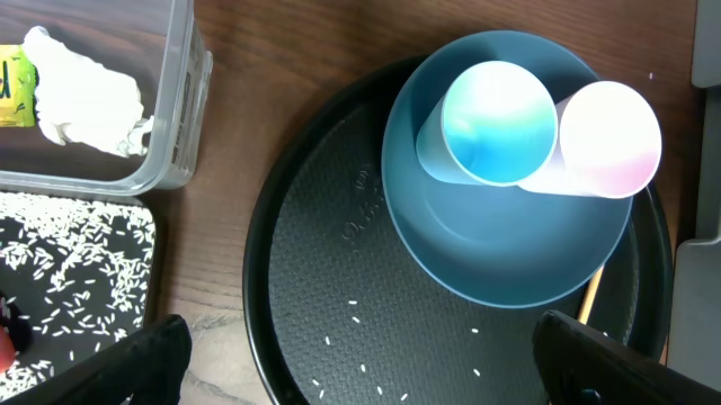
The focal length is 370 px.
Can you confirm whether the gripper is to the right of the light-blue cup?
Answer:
no
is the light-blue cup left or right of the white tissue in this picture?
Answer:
right
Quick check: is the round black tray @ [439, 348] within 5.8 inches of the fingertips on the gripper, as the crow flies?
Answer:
no
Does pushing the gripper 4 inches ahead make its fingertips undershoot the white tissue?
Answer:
yes
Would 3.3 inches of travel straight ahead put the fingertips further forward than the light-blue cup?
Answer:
no
